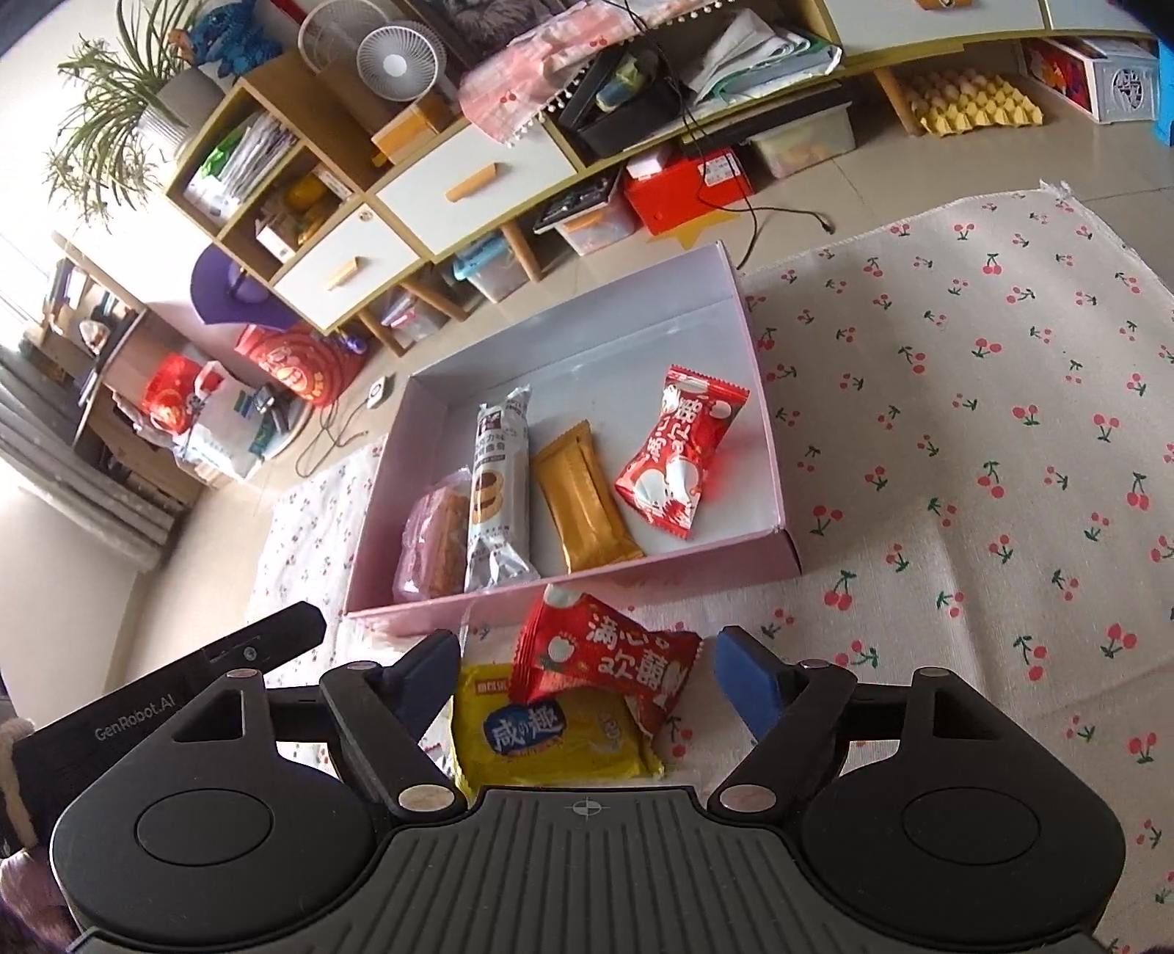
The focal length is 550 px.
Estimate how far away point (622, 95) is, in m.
0.707
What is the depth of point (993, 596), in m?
0.167
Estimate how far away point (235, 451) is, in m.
1.551
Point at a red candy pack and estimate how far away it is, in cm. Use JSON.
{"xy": [679, 456], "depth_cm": 25.2}
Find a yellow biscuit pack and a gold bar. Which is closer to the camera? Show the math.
Yellow biscuit pack: at (551, 734), depth ≈ 20.5 cm
Gold bar: at (584, 507), depth ≈ 27.9 cm
Compare the depths: 20.5 < 27.9
Closer to the camera: yellow biscuit pack
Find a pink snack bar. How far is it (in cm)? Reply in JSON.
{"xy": [430, 536], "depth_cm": 30.7}
